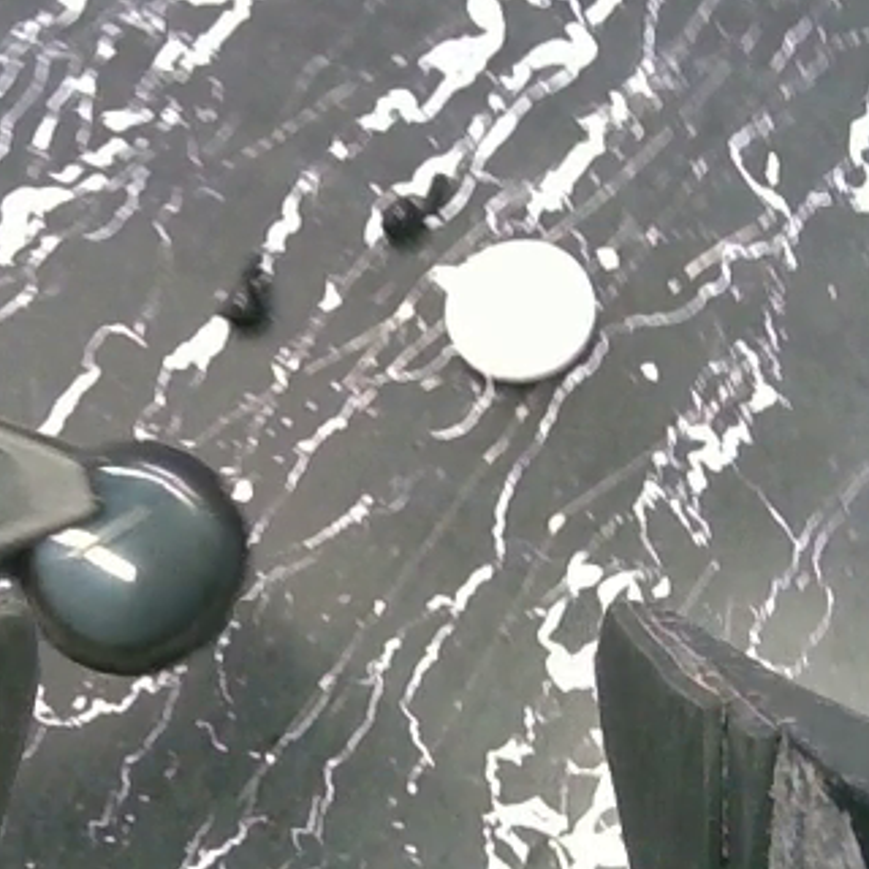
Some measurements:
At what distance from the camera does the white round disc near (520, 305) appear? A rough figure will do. Somewhere near 36cm.
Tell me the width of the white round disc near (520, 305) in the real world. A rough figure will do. Roughly 5cm.
